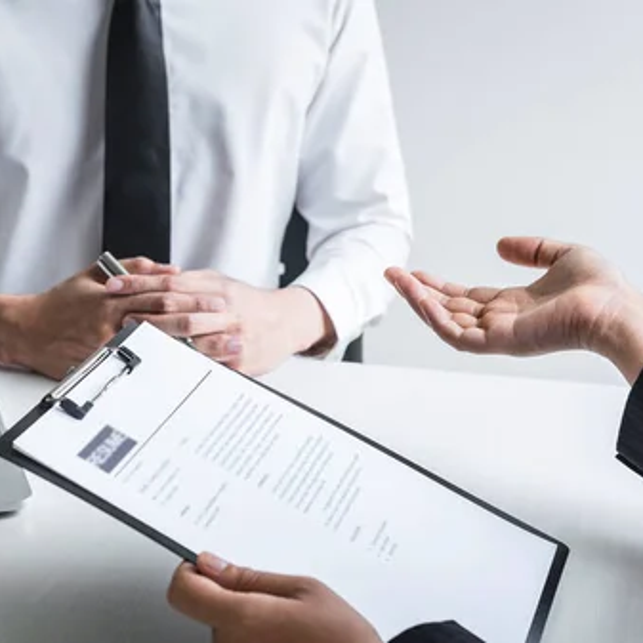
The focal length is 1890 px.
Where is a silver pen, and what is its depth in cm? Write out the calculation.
Location: (119, 271)
Opposite edges: (100, 254), (193, 346)
Apparent size = √((193 − 100)² + (346 − 254)²) = 131 px
Actual size ≈ 12.4 cm
Distance = focal length × actual size / apparent size = 1890 × 12.4 / 131 = 178.9 cm
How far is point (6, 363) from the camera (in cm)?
183.2
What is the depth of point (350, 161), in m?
2.13
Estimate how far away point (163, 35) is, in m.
2.06
